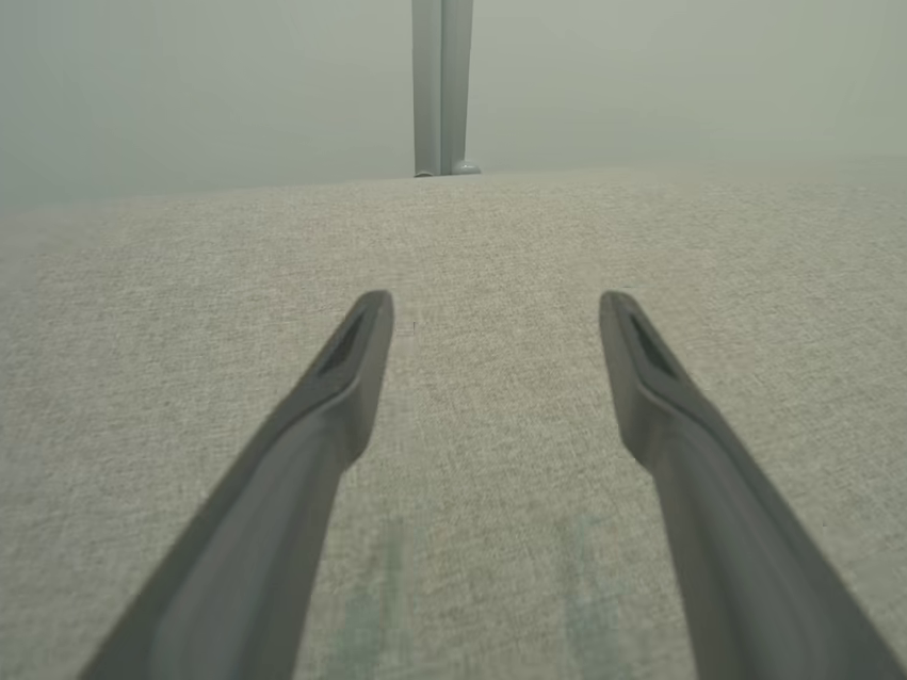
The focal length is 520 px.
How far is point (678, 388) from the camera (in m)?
0.084
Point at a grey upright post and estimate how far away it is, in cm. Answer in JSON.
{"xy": [431, 41], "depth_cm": 58.6}
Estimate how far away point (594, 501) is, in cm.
15.1
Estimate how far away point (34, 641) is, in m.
0.113
